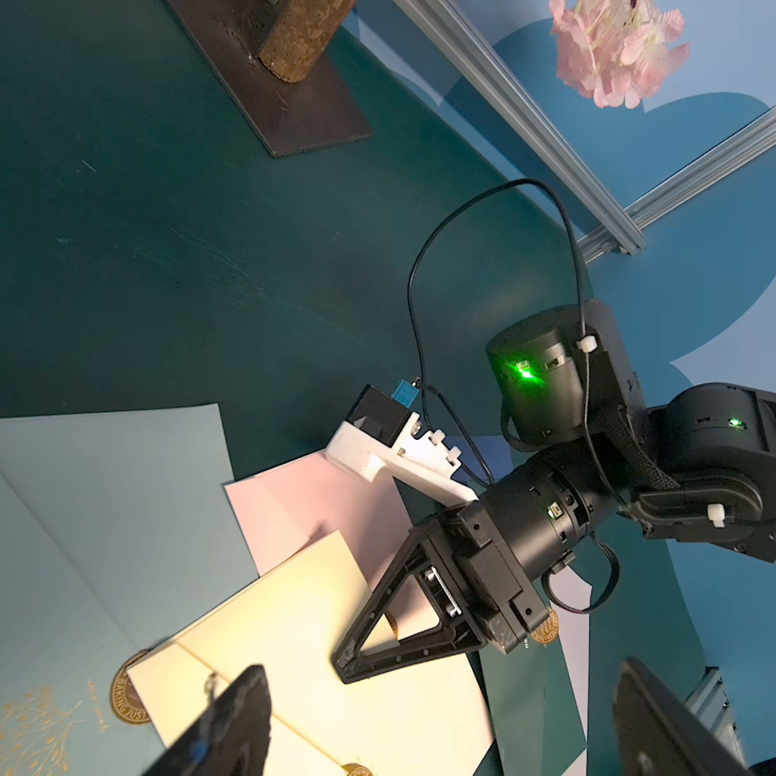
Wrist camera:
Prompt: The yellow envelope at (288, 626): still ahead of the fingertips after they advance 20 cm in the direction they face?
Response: No

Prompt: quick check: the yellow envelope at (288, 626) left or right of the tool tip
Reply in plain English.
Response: Relative to my fingers, the yellow envelope at (288, 626) is on my left.

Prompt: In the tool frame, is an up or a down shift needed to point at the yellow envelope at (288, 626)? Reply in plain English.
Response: To aim directly at the yellow envelope at (288, 626), the end effector must shift, in its own frame, down.

